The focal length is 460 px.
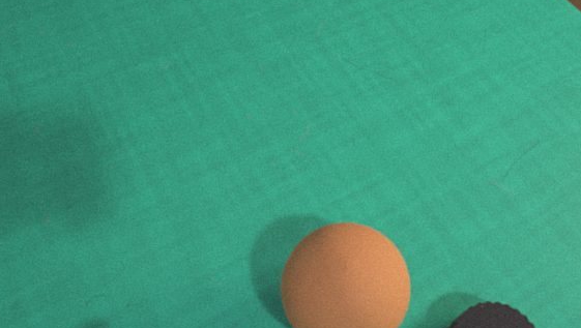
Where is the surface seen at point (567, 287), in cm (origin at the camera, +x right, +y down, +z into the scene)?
(10.1, 4.5, 15.5)

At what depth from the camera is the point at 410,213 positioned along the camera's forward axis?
0.569 ft

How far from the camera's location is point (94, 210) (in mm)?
180

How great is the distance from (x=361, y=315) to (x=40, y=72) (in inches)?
7.10

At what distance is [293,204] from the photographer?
17.8 centimetres

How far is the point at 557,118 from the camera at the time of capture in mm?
195

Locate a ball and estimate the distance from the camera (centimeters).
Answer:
[345, 289], 12.0 centimeters

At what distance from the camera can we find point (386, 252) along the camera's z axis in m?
0.128

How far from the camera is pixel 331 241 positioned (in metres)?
0.129

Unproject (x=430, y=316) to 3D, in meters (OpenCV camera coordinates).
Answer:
(0.049, 0.053, 0.152)

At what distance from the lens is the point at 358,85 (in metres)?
0.208

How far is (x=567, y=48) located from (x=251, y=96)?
6.19 inches

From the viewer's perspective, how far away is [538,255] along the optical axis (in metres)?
0.162
